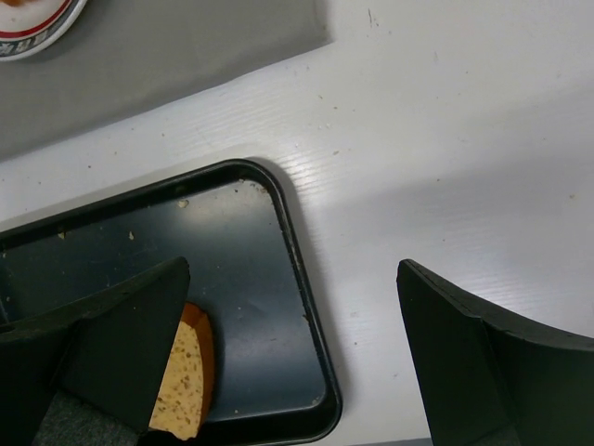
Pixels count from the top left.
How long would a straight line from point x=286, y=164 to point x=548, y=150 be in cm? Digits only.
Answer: 19.0
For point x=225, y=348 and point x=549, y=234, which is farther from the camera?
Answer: point x=225, y=348
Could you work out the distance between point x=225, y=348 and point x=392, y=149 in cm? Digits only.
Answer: 22.3
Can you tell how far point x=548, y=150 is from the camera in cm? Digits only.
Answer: 25.5
